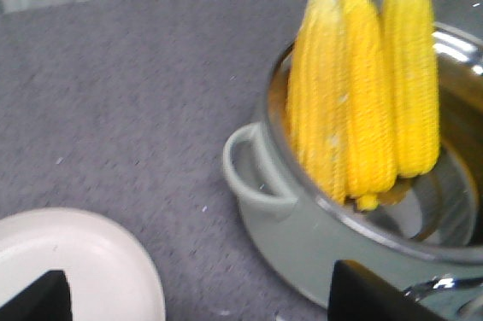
[request] In the image from the wrist camera, what shift lines the gripper up on the corn at (408, 19)?
[reply] 0.175 meters right / 0.071 meters up
[request] Please report the distance between the fingertips and the pot.
[reply] 0.193 meters
